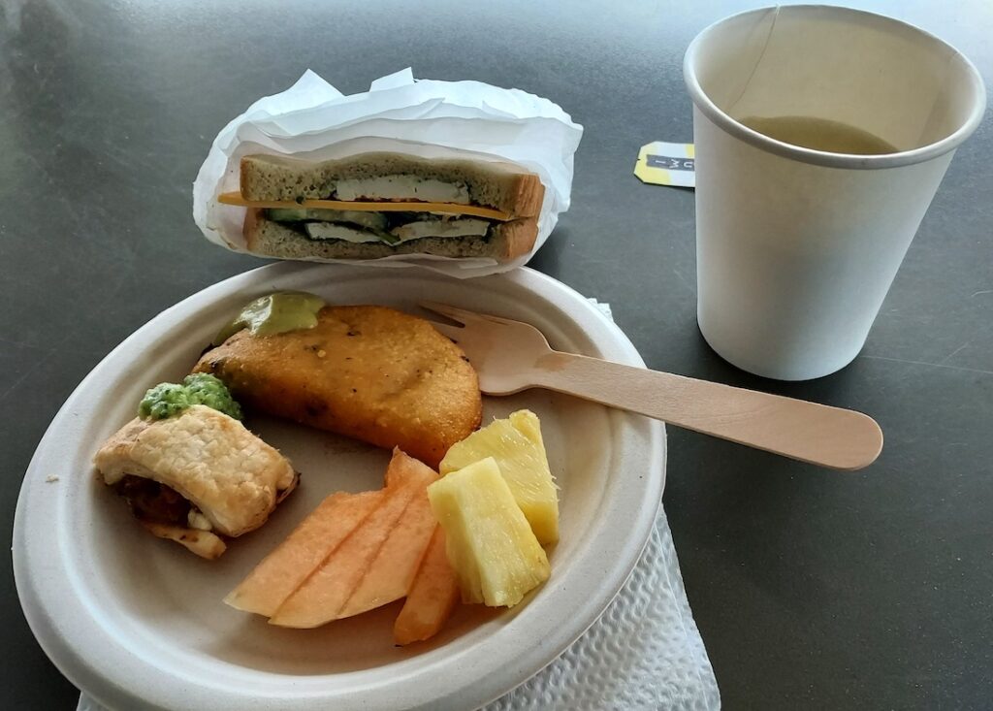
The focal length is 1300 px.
How long is the white paper wrapper, in m? A rough figure will do.
0.13 m.
Give me a length estimate for the sliced bread crust at (375, 165). Measure in m. A rough figure will do.
0.11 m.
How long do you think the wooden fork is, in m? A rough figure will do.
0.15 m.
hey which is further back, the sliced bread crust at (375, 165) or the cantaloupe slice at (355, 551)
The sliced bread crust.
